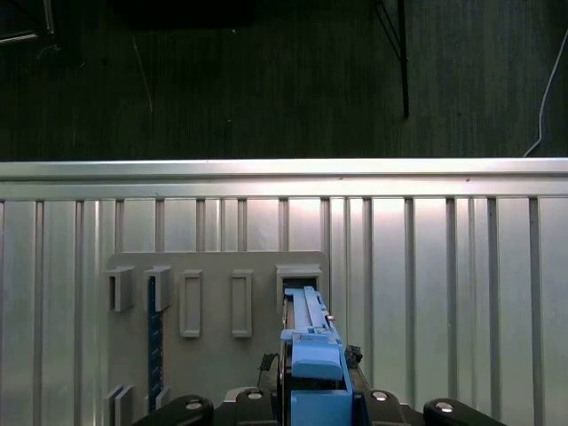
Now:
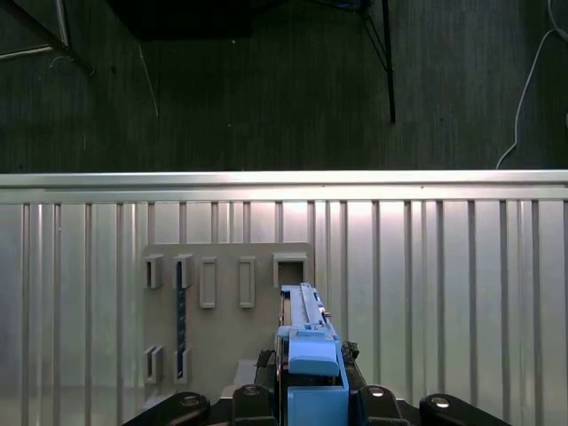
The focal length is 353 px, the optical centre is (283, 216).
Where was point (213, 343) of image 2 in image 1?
[197, 383]
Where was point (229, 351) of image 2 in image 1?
[218, 393]
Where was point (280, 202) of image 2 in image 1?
[286, 199]
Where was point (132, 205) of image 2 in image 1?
[95, 203]
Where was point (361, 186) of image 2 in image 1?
[390, 179]
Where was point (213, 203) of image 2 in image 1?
[199, 200]
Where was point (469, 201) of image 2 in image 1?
[531, 198]
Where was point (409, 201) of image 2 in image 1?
[452, 198]
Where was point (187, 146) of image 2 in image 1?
[183, 144]
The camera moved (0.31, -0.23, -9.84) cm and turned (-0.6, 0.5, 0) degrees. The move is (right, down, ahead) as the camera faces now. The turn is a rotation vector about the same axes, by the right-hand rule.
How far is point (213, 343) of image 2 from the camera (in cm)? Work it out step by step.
In image 1: (197, 383)
Lens distortion: small
Corrected for the turn = (197, 383) rotated by (0.6, -0.5, 0) degrees = (194, 379)
Disparity in y = 379 - 343 = 36 px
Pixels from centre = 379 - 216 = 163 px
Depth = (focal length * move down - pixels from centre * move ahead) / disparity = (353 * (-0.23) - 163 * (-9.84)) / 36 = (-81.19 - (-1603.92)) / 36 = 1522.73 / 36 = 42.3 cm
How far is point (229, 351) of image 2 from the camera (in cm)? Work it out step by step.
In image 1: (218, 393)
Lens distortion: small
Corrected for the turn = (218, 393) rotated by (0.6, -0.5, 0) degrees = (215, 389)
Disparity in y = 389 - 351 = 38 px
Pixels from centre = 389 - 216 = 173 px
Depth = (focal length * move down - pixels from centre * move ahead) / disparity = (353 * (-0.23) - 173 * (-9.84)) / 38 = (-81.19 - (-1702.32)) / 38 = 1621.13 / 38 = 42.7 cm
